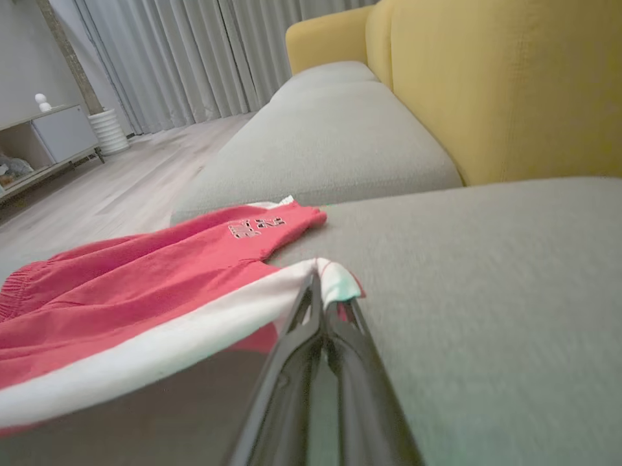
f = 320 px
3D distance between the spot at 39,144 and the yellow backrest near 541,83 (metres): 2.986
camera range to the spot at 251,47 (metres): 3.384
closer to camera (the spot at 39,144 vs the yellow backrest near 541,83): yellow backrest near 541,83
